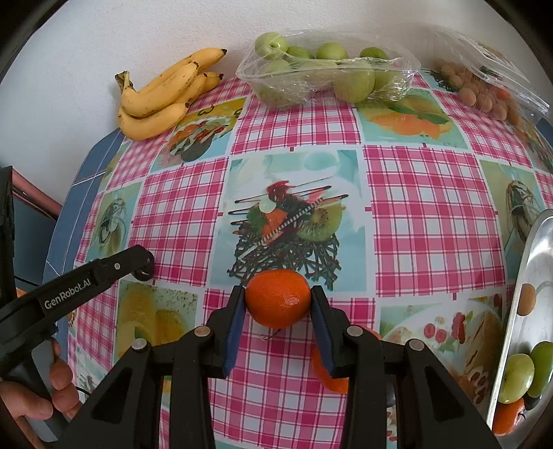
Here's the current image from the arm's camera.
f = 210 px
How far does the camera sit from pixel column 226, row 99?
1) 6.6 inches 2) 9.9 inches
Answer: 2
camera to pixel column 390, row 129 longer than camera to pixel column 242, row 104?
1) No 2) Yes
Answer: 1
Depth reading at pixel column 209, row 331?
1) 2.9 inches 2) 4.2 inches
Answer: 1
How far does pixel column 263, row 359 lie from the point of view of this shot?
1) 5.0 inches 2) 7.9 inches
Answer: 1
What distance is pixel column 198, row 89 from the camera at?
1) 9.7 inches 2) 15.9 inches 3) 5.9 inches 4) 26.0 inches
Answer: 1
What depth would a depth sensor at the camera report for pixel column 232, row 356?
1) 2.8 inches 2) 5.9 inches
Answer: 1
need distance pixel column 263, row 359 to pixel column 242, row 104
1) 45.6 inches 2) 22.4 inches 3) 11.0 inches
Answer: 3
